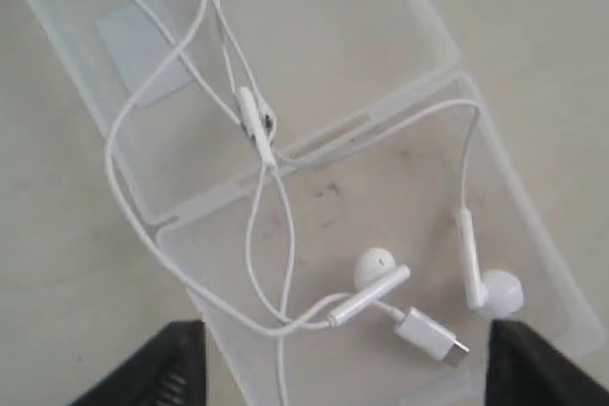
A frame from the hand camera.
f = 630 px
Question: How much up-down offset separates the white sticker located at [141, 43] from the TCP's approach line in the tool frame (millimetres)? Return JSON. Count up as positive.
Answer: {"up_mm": 46}

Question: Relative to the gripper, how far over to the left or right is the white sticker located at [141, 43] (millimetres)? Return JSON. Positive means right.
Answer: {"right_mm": -69}

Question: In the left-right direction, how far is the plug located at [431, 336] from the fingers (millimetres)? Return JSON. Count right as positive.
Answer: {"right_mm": 27}

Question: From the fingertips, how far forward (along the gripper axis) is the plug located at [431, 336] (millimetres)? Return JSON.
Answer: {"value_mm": 80}

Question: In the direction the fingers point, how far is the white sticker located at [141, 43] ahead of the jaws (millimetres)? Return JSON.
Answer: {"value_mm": 116}

